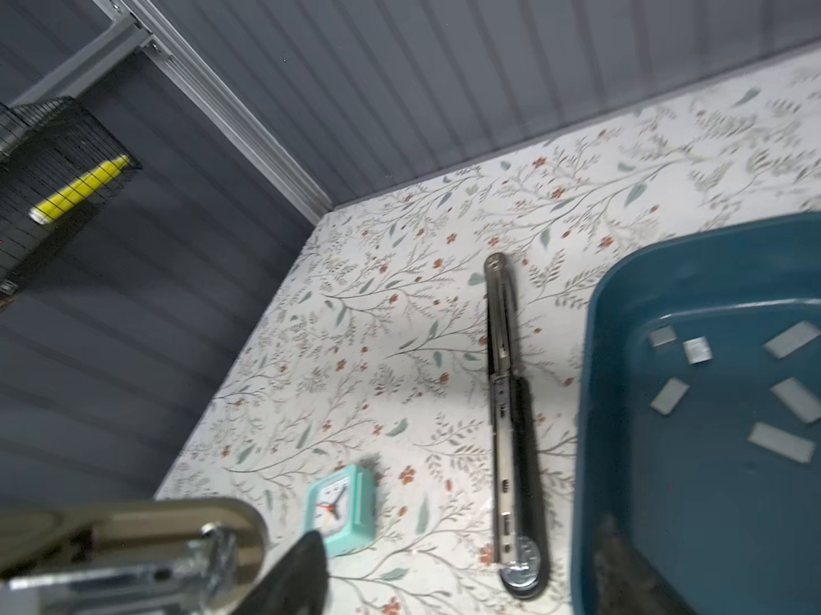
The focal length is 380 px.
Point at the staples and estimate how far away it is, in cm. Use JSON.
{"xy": [780, 442], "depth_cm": 22.0}
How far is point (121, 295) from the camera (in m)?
0.58
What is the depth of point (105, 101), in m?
0.57
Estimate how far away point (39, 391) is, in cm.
51.2
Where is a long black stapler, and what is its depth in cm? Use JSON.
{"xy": [510, 415], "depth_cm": 29.6}
